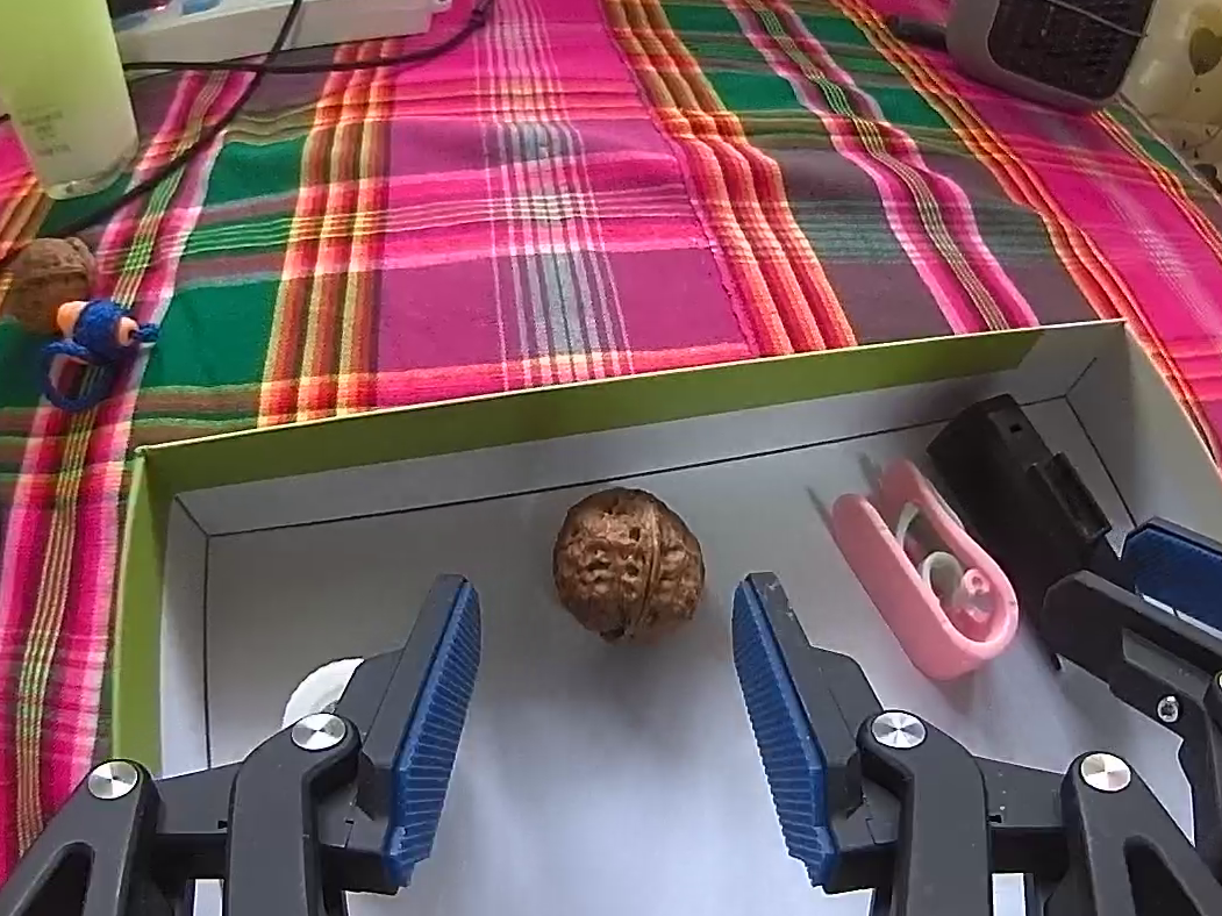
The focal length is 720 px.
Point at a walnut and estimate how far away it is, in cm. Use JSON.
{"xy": [627, 563], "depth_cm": 12.3}
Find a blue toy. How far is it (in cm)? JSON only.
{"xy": [104, 337], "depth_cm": 15.2}
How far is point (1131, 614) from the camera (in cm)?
10.5
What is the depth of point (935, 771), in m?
0.068
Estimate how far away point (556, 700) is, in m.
0.129
